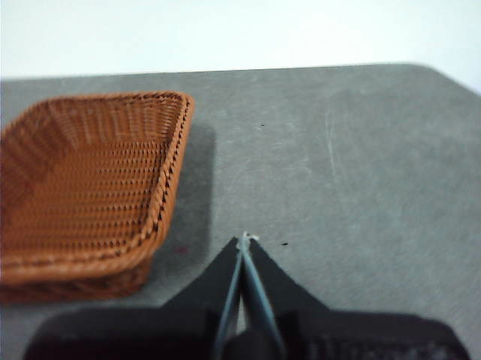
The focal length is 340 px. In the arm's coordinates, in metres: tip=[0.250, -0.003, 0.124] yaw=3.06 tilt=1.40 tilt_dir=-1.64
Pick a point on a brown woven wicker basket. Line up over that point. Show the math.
Brown woven wicker basket: at (92, 161)
Where the gripper would land: below the image
Offset right in the image ≈ -0.184 m
Offset up in the image ≈ 0.250 m
Image right, in the arm's axes = (cos(yaw), sin(yaw)) = (cos(3.06), sin(3.06)) = (-0.997, 0.082)
Image up, in the arm's axes = (-sin(yaw), cos(yaw)) = (-0.082, -0.997)
Move = offset right × image right + offset up × image up = -0.184 × (-0.997, 0.082) + 0.250 × (-0.082, -0.997) = (0.163, -0.264) m
Target = tip + move = (0.250, -0.003) + (0.163, -0.264) = (0.413, -0.267) m
Distance to move = √(0.163² + (-0.264)²) = 0.310 m
Lined up before moving (within 0.02 m)? 0.310 ≥ 0.02, so no
